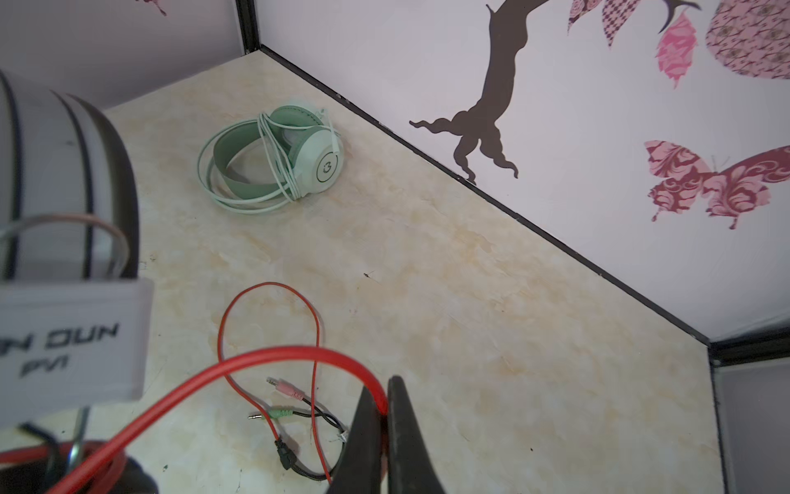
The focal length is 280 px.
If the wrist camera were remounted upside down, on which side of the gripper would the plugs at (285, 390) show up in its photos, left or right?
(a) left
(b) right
b
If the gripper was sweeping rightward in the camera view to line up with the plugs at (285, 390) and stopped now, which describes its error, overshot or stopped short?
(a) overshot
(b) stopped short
a
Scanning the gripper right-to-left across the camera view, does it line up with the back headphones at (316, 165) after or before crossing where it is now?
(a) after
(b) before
a
